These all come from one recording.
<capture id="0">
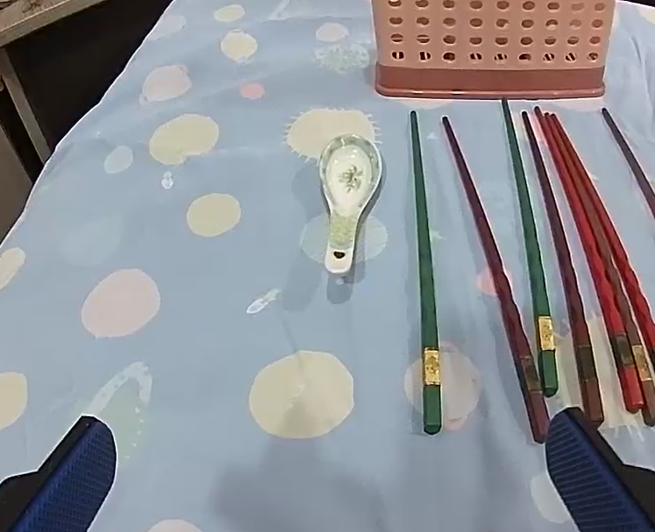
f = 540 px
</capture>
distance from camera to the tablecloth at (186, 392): 23.7 cm
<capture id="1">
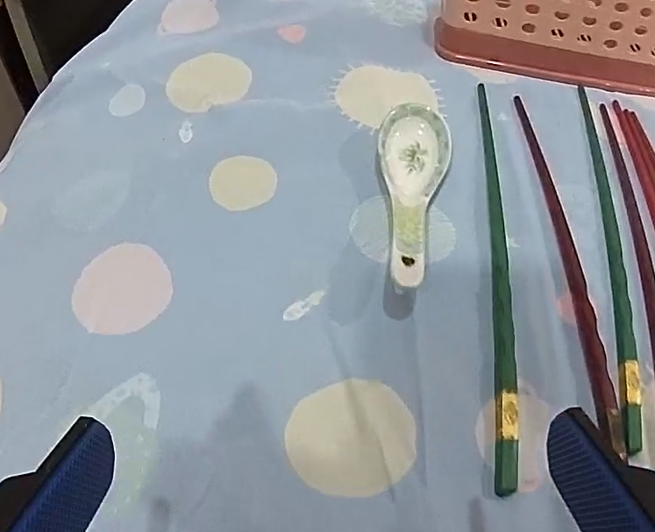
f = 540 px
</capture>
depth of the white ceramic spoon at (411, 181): 25.9 cm
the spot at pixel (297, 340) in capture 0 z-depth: 25.4 cm
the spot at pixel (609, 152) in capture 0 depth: 32.5 cm
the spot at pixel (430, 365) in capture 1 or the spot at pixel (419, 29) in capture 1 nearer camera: the spot at pixel (430, 365) in capture 1
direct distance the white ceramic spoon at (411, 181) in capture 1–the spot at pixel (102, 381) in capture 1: 16.8 cm
